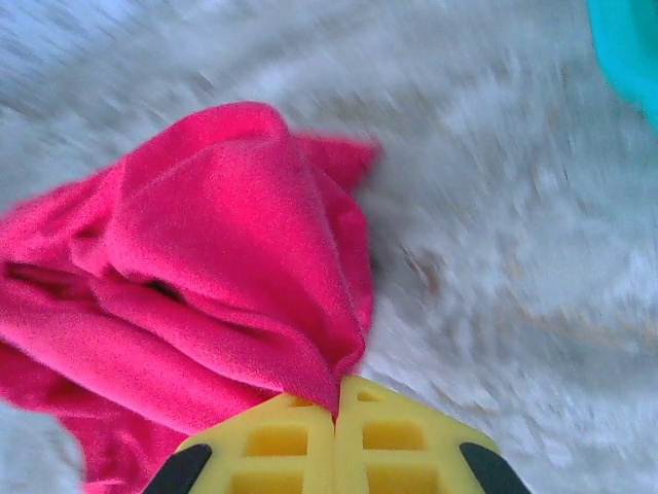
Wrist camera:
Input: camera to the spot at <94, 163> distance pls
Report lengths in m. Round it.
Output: Its depth is about 0.49 m.
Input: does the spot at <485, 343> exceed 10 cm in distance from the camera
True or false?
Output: true
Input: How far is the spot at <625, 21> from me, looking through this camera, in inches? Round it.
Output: Roughly 6 in from the viewpoint.
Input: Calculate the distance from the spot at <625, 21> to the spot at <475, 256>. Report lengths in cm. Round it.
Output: I get 14 cm.
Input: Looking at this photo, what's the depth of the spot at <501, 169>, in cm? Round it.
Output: Looks like 26 cm.
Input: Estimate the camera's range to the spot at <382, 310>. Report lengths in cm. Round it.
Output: Roughly 28 cm from the viewpoint.
